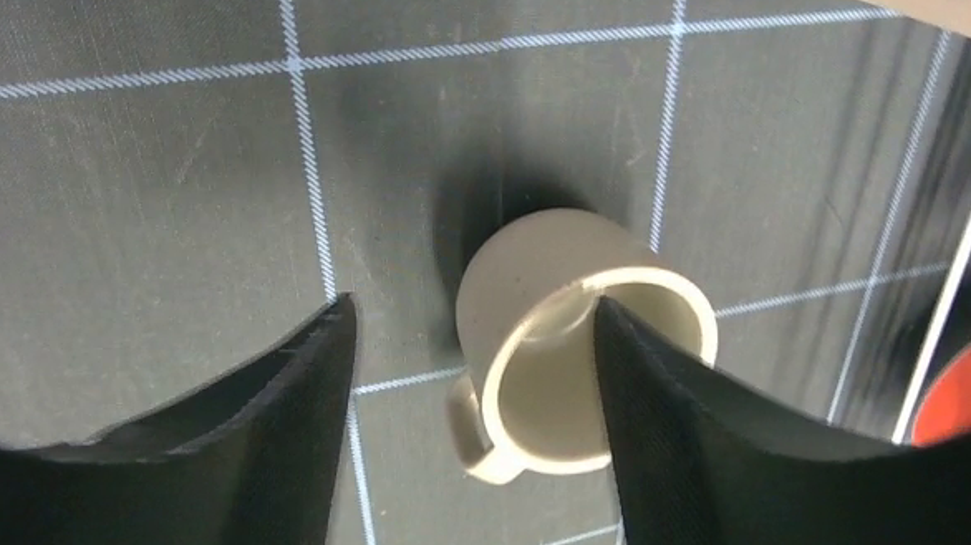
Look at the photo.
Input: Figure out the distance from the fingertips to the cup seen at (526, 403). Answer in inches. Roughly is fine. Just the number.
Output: 2
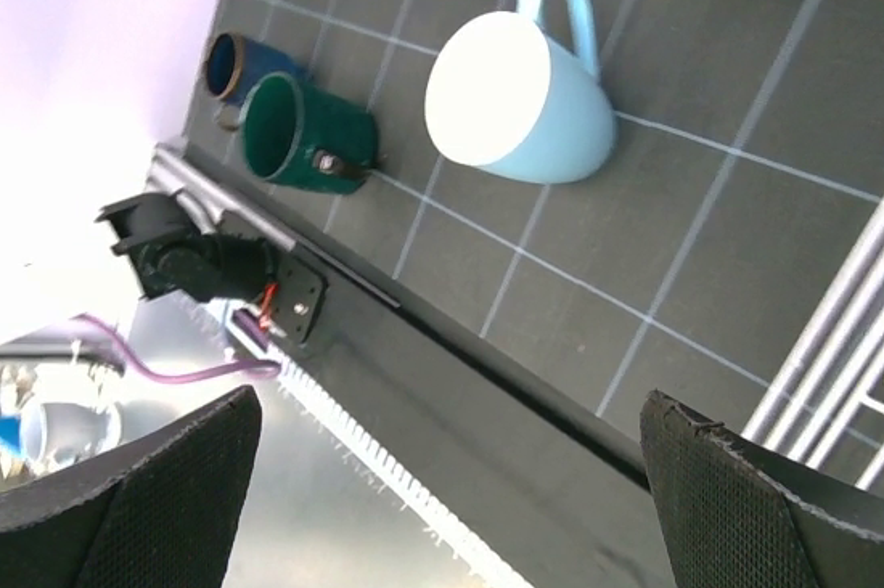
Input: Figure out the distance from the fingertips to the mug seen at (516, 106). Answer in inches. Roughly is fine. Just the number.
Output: 9
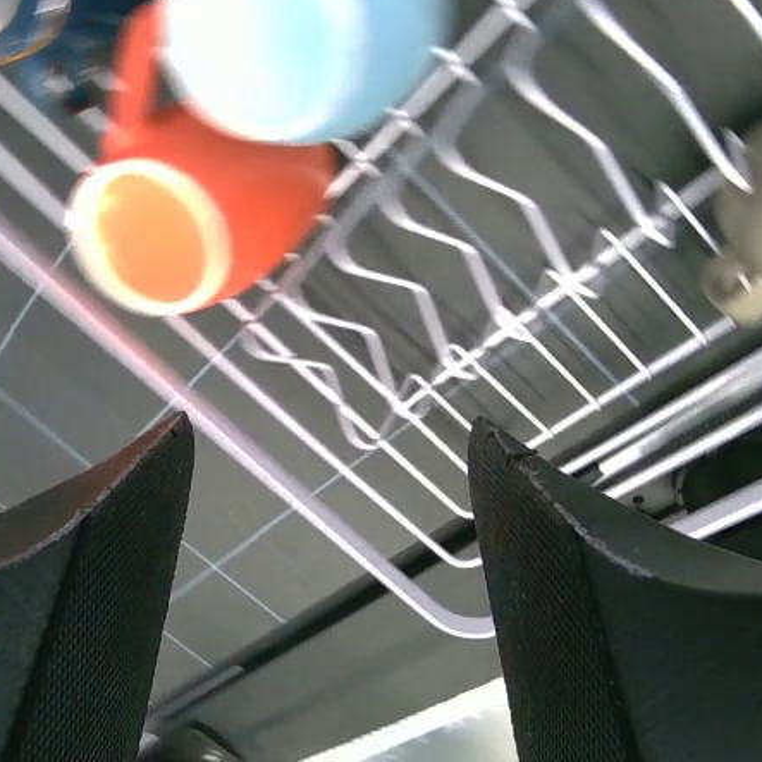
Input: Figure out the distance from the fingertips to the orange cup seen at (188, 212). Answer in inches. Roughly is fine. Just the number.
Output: 4
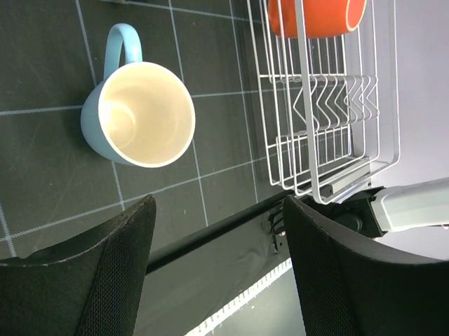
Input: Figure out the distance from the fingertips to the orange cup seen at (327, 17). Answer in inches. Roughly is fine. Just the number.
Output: 12
